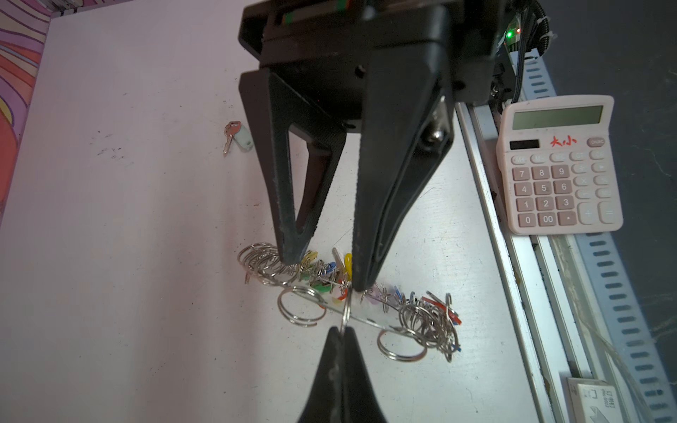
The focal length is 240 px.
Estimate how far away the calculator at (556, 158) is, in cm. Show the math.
True size ≈ 14.7 cm
Edges: (552, 97), (563, 233)
Size in pixels = √((563 - 552)² + (233 - 97)²) = 136 px
Depth = focal length · true size / size in pixels = 240 · 14.7 / 136 = 25.9 cm
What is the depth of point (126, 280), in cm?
32.6
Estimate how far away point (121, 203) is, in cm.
35.6
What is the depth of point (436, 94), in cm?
8.0
